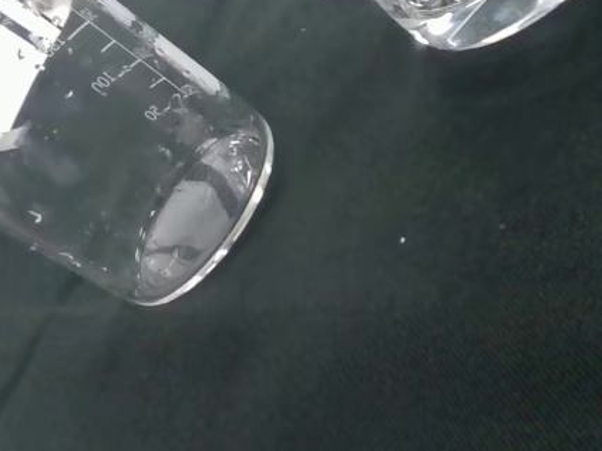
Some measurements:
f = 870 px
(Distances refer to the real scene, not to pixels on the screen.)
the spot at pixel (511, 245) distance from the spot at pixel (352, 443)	43 mm.
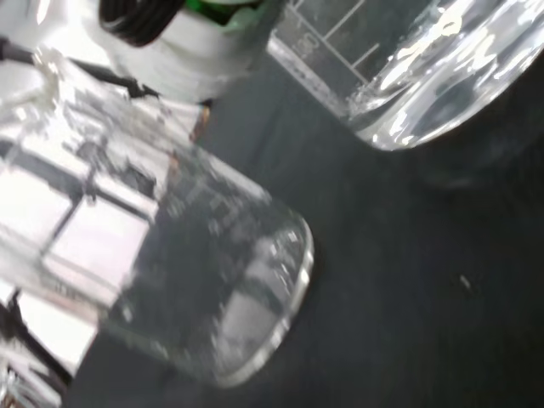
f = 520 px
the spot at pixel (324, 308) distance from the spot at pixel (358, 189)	42 mm.
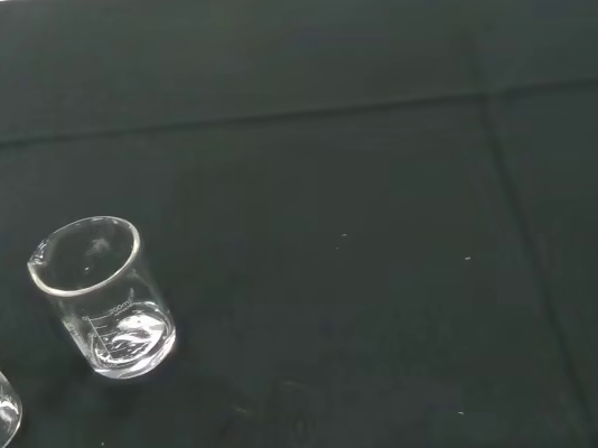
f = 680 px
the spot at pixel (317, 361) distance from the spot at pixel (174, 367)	100 mm.
